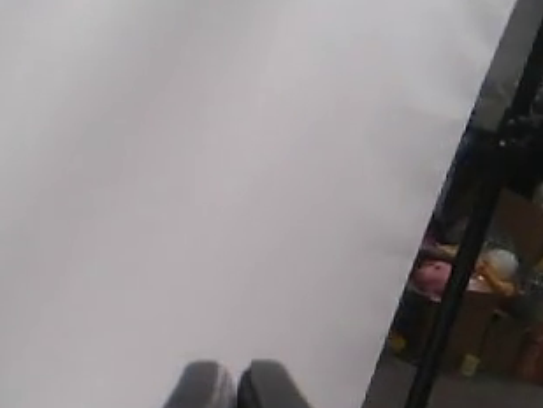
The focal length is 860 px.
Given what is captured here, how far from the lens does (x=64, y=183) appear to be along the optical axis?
73.4 cm

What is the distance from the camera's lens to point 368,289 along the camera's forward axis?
31.22 inches

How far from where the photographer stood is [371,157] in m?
0.758

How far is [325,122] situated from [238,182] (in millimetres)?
91

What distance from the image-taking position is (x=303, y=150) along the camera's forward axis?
0.747 meters

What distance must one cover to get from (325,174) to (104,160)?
0.191 metres

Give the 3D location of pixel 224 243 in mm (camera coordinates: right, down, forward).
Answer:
(-42, 35, 762)

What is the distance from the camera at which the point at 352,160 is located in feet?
2.479

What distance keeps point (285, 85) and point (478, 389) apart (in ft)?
9.316

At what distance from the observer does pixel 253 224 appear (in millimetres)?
761

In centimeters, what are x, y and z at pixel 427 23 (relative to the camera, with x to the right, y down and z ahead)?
(12.8, -14.9, 73.1)

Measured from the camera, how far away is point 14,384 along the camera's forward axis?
0.777 metres

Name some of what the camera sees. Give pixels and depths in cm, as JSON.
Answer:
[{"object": "white curtain", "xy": [48, 102], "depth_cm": 71.2}]

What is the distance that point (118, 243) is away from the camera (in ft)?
2.470

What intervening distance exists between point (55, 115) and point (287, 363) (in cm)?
30.7
